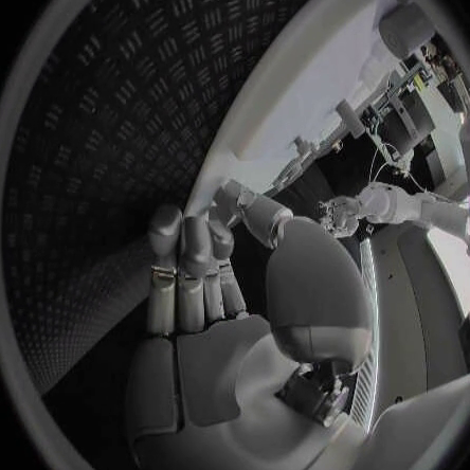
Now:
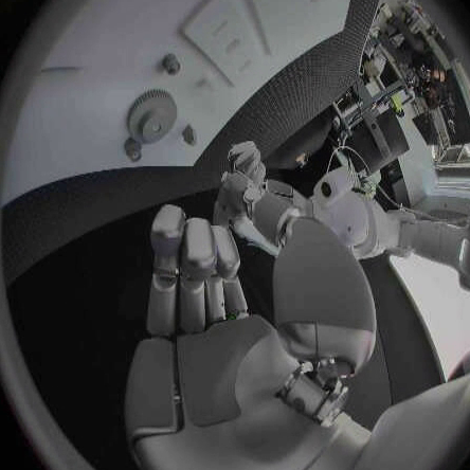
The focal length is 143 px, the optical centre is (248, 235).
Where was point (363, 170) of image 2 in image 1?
[395, 153]
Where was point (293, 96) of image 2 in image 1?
[344, 124]
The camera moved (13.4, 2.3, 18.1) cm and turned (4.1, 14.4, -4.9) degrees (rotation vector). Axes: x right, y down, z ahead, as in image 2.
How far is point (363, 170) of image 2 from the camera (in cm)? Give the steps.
Match in image 1: (395, 153)
Lens distortion: too large to triangulate
Depth ≈ 87.7 cm
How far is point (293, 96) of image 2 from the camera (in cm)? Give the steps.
Match in image 1: (344, 124)
Lens distortion: too large to triangulate
Depth ≈ 27.8 cm
